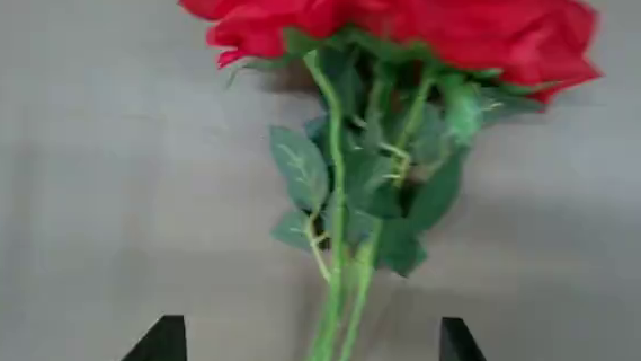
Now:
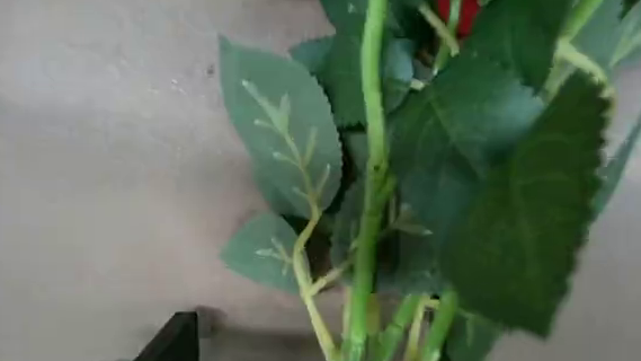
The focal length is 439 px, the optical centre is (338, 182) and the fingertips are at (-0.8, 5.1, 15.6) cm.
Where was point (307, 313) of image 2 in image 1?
[313, 259]
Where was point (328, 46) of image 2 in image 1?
[321, 124]
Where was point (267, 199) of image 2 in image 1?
[293, 200]
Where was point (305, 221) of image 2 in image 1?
[312, 211]
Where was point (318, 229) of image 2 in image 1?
[319, 214]
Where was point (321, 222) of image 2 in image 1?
[320, 211]
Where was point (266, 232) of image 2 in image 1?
[294, 219]
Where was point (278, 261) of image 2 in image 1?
[300, 232]
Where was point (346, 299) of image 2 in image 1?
[331, 249]
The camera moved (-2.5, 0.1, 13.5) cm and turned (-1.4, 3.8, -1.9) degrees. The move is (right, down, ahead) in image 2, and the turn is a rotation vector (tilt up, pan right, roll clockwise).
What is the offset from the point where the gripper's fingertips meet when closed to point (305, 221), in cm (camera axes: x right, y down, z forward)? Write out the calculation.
Same point in image 1: (312, 211)
Lens distortion: small
Corrected for the turn = (312, 211) rotated by (1.4, -3.8, 1.9) degrees = (282, 199)
Shift in x = 282 − 305 = -23 px
Pixels from centre = 282 − 338 = -56 px
Depth = (focal length × move right − pixels from centre × move ahead) ÷ shift = (439 × (-2.5) − (-56) × 13.5) ÷ (-23) = (-1097.5 − (-756)) ÷ (-23) = -341.5 ÷ (-23) = 14.8 cm
Right of the camera = (x − centre x) × depth ÷ focal length = (305 − 338) × 14.8 ÷ 439 = -1.1 cm
Down from the camera = (y − centre y) × depth ÷ focal length = (221 − 182) × 14.8 ÷ 439 = 1.3 cm
Offset = (right, down, depth) − fingertips = (-1.1, 1.3, 14.8) − (-0.8, 5.1, 15.6) = (-0.3, -3.8, -0.8) cm
Is that point where the fingertips would close? no
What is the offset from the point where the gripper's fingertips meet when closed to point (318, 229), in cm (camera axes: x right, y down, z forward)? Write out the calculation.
Same point in image 1: (319, 214)
Lens distortion: small
Corrected for the turn = (319, 214) rotated by (1.4, -3.8, 1.9) degrees = (289, 202)
Shift in x = 289 − 318 = -29 px
Pixels from centre = 289 − 338 = -49 px
Depth = (focal length × move right − pixels from centre × move ahead) ÷ shift = (439 × (-2.5) − (-49) × 13.5) ÷ (-29) = (-1097.5 − (-661.5)) ÷ (-29) = -436 ÷ (-29) = 15.0 cm
Right of the camera = (x − centre x) × depth ÷ focal length = (318 − 338) × 15.0 ÷ 439 = -0.7 cm
Down from the camera = (y − centre y) × depth ÷ focal length = (229 − 182) × 15.0 ÷ 439 = 1.6 cm
Offset = (right, down, depth) − fingertips = (-0.7, 1.6, 15.0) − (-0.8, 5.1, 15.6) = (0.1, -3.5, -0.6) cm
Is that point where the fingertips would close? no
